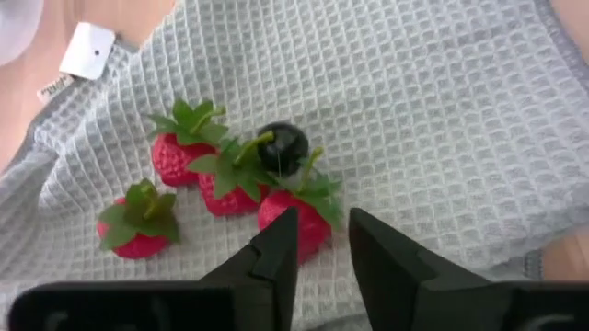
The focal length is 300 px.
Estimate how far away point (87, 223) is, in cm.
17.3
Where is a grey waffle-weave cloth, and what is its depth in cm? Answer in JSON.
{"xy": [443, 119], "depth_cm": 13.4}
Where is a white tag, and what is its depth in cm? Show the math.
Location: (89, 49)
Edge pixels: (78, 76), (97, 26)
Span in the image = √((97 - 78)² + (76 - 26)²) = 53 px
Physical span ≈ 3.7 cm
Distance from the camera = focal length × physical span / span in the image = 300 × 3.7 / 53 = 20.9 cm
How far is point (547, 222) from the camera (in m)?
0.102
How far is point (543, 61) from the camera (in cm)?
12.7
